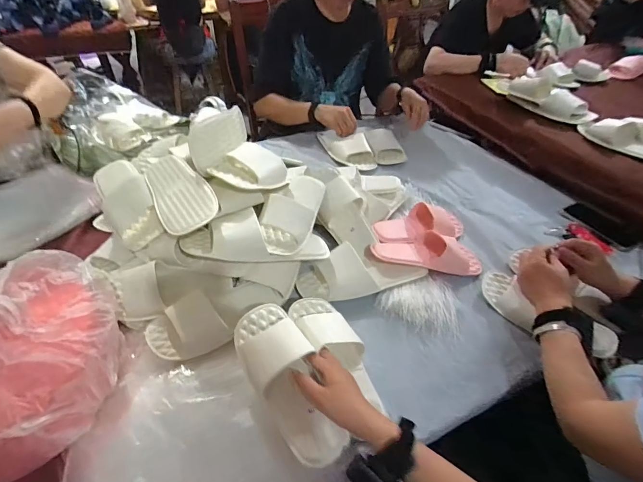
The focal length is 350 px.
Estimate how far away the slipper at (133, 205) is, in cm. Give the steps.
Edge pixels: (111, 162), (141, 249)
Real span parallel to the image plane ≈ 18.4 cm
Span in the image = √((141 - 111)² + (249 - 162)²) = 92 px
Distance = focal length × real span / span in the image = 350 × 18.4 / 92 = 70.0 cm
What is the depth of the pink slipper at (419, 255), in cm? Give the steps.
Edge pixels: (370, 248), (482, 269)
Real span parallel to the image plane ≈ 24.1 cm
Span in the image = √((482 - 370)² + (269 - 248)²) = 114 px
Distance = focal length × real span / span in the image = 350 × 24.1 / 114 = 74.0 cm
